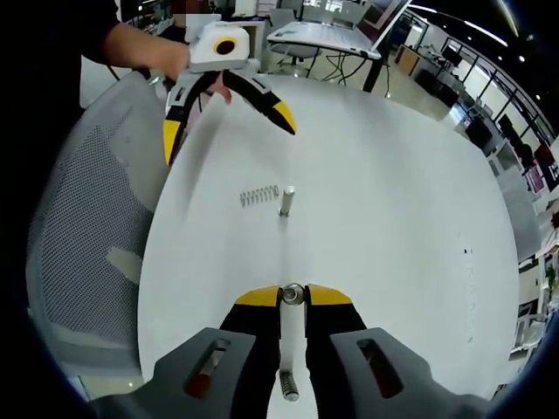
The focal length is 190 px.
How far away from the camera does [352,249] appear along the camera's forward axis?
9.22 inches

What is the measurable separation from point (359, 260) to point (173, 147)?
262 mm

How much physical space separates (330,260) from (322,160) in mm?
164

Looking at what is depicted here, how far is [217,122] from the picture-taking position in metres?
0.318

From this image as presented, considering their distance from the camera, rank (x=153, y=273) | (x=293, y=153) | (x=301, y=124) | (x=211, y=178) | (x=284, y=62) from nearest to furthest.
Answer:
(x=153, y=273)
(x=211, y=178)
(x=293, y=153)
(x=301, y=124)
(x=284, y=62)

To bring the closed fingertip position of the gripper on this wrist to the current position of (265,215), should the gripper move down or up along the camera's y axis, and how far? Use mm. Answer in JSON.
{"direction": "up", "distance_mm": 51}

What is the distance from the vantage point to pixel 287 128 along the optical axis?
0.230m

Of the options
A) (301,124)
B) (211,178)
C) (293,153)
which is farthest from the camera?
(301,124)

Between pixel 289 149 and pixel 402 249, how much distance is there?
0.244 metres

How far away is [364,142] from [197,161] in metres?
0.315

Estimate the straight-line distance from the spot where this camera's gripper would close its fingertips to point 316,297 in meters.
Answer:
0.039

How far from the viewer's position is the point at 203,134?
30.0cm

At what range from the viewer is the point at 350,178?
0.288m

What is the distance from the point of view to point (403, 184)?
30.0 centimetres

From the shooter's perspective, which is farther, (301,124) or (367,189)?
(301,124)

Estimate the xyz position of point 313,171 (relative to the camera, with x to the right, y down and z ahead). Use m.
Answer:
(0.040, -0.055, 0.285)

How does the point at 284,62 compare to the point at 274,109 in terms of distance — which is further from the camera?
the point at 284,62

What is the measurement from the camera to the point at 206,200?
0.242 metres

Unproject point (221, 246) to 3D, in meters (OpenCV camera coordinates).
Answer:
(-0.082, 0.050, 0.217)

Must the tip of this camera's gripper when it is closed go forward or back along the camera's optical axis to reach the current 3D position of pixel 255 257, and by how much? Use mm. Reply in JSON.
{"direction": "forward", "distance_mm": 91}

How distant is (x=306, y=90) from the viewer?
40.9 cm

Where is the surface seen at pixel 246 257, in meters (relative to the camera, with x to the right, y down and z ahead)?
(-0.049, 0.061, 0.215)

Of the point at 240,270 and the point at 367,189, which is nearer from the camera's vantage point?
the point at 240,270

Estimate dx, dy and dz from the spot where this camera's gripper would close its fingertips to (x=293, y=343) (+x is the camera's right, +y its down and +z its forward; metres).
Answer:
(0.003, 0.098, 0.047)

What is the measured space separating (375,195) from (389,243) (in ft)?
0.269

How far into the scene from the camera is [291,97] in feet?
1.257

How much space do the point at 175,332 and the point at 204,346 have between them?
0.624ft
